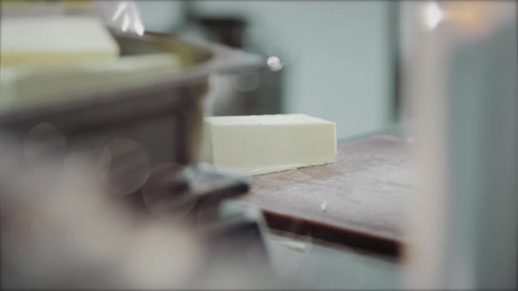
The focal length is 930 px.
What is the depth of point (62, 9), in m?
1.12
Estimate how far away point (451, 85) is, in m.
0.84
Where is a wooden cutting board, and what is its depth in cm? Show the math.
Pixel: (343, 193)
Opposite edges: (245, 202), (410, 186)
Size in the image = √((410 − 245)² + (202 − 186)²) = 166 px
Real size ≈ 21.8 cm
Depth = focal length × real size ÷ size in the image = 930 × 21.8 ÷ 166 = 122.1 cm
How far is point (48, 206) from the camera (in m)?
0.89
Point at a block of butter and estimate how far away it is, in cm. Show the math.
Pixel: (267, 142)
Opposite edges: (202, 144), (335, 140)
Size in the image = √((335 − 202)² + (144 − 140)²) = 133 px
Real size ≈ 20.1 cm
Depth = focal length × real size ÷ size in the image = 930 × 20.1 ÷ 133 = 140.5 cm
